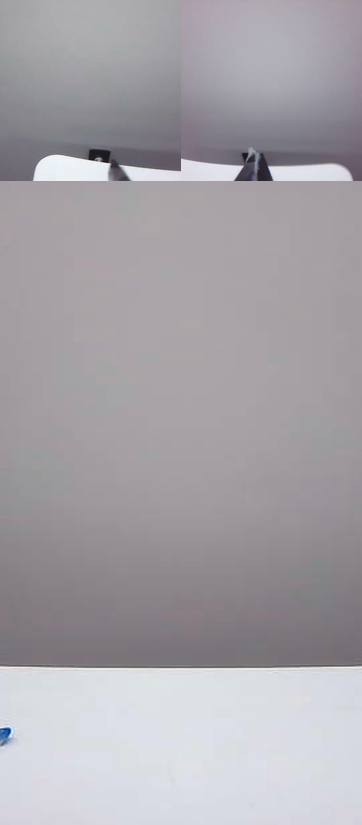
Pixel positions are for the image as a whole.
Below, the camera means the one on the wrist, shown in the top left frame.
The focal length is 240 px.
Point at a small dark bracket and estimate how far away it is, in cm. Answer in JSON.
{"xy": [99, 155], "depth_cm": 101.7}
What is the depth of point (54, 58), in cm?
83.1
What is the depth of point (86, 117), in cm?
94.0
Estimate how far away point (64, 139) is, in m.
0.99
